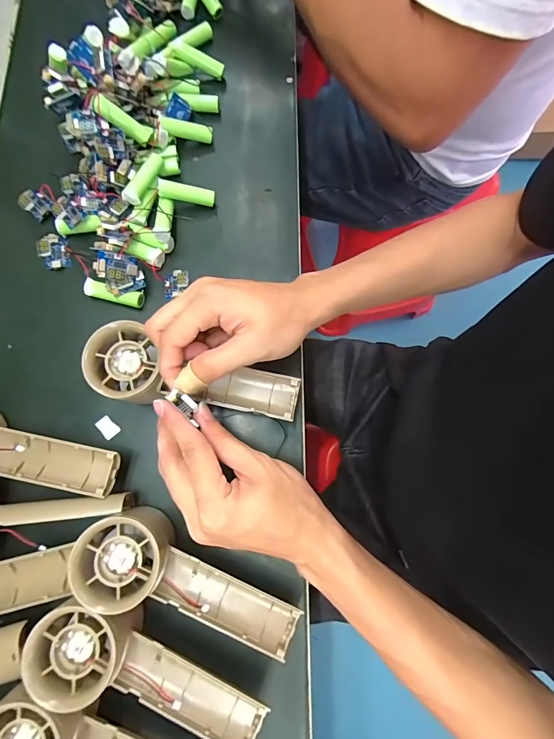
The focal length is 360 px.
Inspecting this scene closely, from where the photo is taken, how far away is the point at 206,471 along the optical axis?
22.0 cm

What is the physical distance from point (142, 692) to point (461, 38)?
51.3 centimetres

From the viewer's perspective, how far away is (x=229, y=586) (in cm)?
26.0

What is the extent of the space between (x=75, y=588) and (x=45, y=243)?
28.2 cm

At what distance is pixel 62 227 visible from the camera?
12.87 inches

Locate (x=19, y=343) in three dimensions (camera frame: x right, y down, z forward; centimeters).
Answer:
(-22.8, -2.3, 31.9)

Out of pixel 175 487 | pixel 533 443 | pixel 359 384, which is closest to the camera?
pixel 175 487

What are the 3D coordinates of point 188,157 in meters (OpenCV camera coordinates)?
(-0.087, -0.208, 0.355)

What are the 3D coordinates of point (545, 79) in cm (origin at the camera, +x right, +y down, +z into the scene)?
(29.9, -32.2, 40.1)

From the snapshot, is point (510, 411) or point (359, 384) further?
point (359, 384)

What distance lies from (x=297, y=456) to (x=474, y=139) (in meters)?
0.471

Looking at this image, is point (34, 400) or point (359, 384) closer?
point (34, 400)

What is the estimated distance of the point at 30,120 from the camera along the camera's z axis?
1.167 ft

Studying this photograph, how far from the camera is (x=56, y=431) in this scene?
0.303 meters

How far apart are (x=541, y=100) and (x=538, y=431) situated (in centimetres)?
41.7

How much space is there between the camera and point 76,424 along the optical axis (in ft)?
0.997

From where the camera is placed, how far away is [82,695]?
223 mm

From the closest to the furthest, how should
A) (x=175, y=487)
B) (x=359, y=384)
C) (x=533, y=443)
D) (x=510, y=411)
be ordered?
(x=175, y=487), (x=533, y=443), (x=510, y=411), (x=359, y=384)

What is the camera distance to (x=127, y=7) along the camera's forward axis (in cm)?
34.7

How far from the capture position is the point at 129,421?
307 millimetres

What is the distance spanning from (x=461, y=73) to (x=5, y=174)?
1.370 ft

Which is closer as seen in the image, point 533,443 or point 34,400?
point 533,443

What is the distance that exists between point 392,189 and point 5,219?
0.513m
